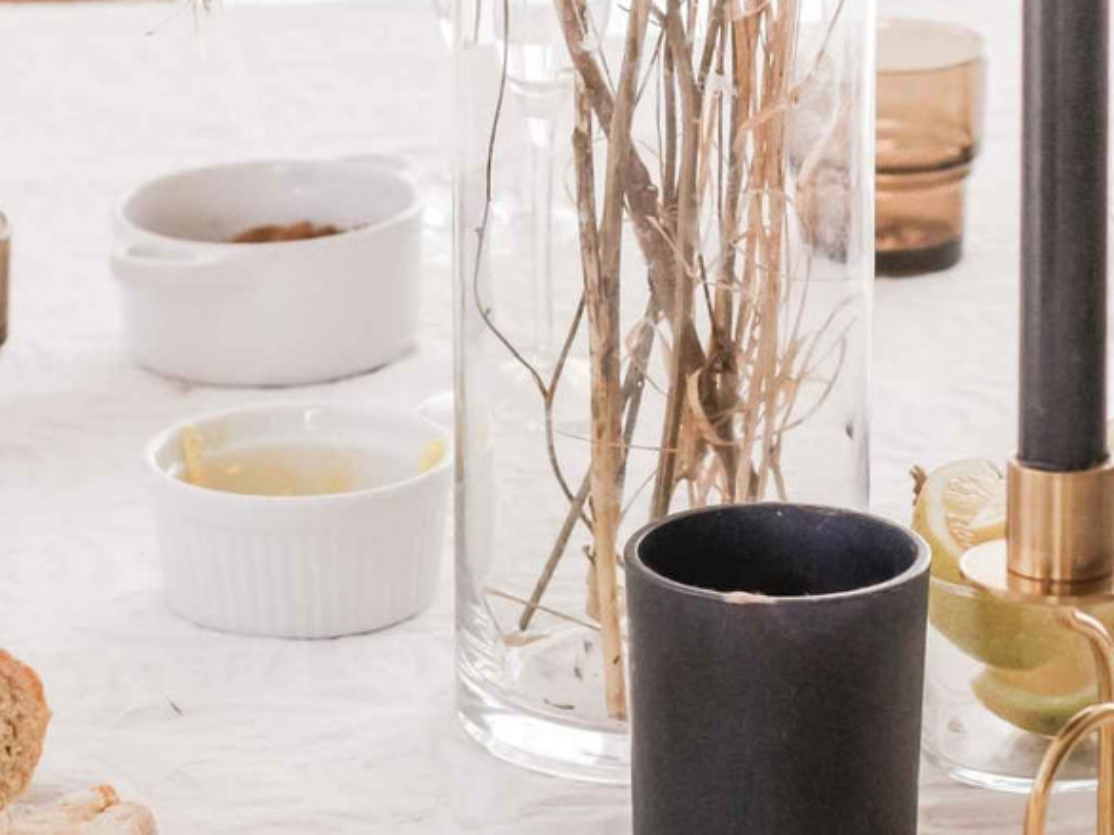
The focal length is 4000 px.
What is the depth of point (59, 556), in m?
1.281
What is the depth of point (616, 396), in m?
1.084
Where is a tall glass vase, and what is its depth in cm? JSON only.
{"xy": [653, 179], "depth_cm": 107.5}
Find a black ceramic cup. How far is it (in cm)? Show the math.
Pixel: (778, 674)
Opposite edges: (770, 834), (782, 503)
Apparent span = √((782 − 770)² + (834 − 503)²) = 331 px
Real span ≈ 8.1 cm
Depth = focal length × real span ÷ apparent span = 4000 × 8.1 ÷ 331 = 97.9 cm
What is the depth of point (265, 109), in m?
1.823
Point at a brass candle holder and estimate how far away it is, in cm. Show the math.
Pixel: (1076, 592)
Opposite edges: (1050, 472), (1113, 834)
Apparent span = √((1113 − 1050)² + (834 − 472)²) = 367 px
Real span ≈ 8.9 cm
Depth = focal length × real span ÷ apparent span = 4000 × 8.9 ÷ 367 = 97.0 cm
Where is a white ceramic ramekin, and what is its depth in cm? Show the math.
Pixel: (268, 280)
Opposite edges: (122, 284), (421, 257)
Apparent span = √((421 − 122)² + (284 − 257)²) = 300 px
Real span ≈ 10.8 cm
Depth = focal length × real span ÷ apparent span = 4000 × 10.8 ÷ 300 = 144.0 cm
